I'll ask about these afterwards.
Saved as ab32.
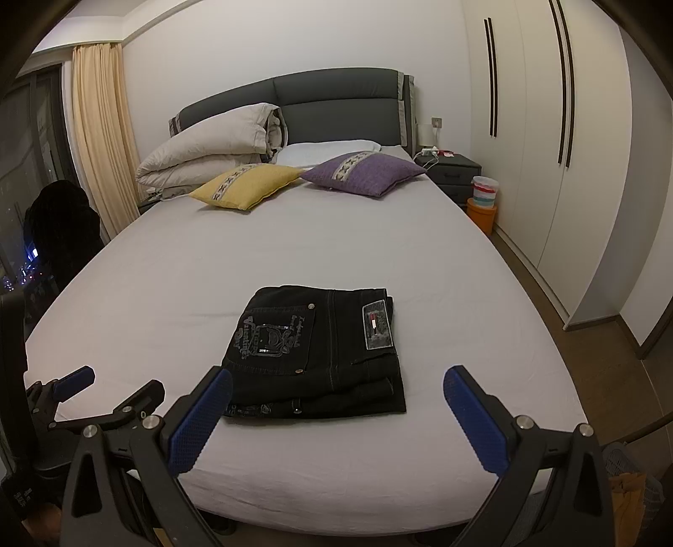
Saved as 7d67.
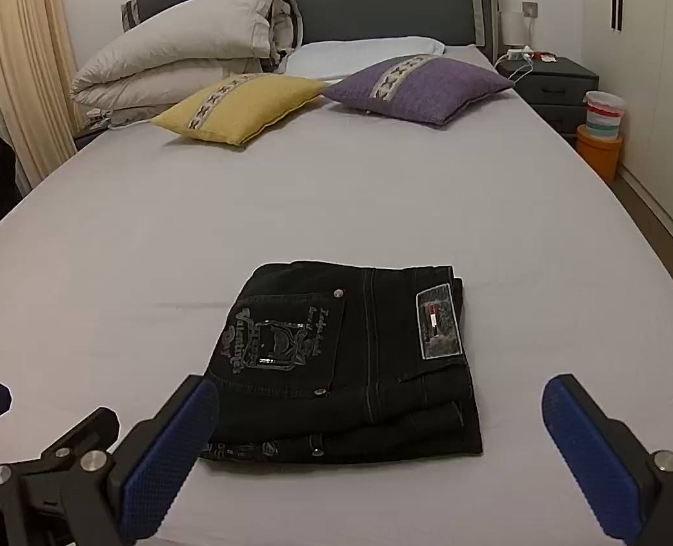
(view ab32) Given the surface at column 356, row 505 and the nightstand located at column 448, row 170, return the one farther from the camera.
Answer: nightstand located at column 448, row 170
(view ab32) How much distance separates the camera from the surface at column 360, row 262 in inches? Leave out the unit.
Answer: 24.4
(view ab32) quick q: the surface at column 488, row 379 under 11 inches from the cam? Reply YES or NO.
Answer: NO.
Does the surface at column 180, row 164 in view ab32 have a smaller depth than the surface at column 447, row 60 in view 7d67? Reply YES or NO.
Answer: NO.
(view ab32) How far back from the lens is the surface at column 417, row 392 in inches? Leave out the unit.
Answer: 13.6
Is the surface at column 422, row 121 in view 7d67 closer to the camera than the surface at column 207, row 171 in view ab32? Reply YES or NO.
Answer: YES.
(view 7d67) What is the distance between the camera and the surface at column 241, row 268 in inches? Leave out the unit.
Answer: 23.2
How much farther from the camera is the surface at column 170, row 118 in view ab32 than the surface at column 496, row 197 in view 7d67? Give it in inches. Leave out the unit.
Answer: 38.1
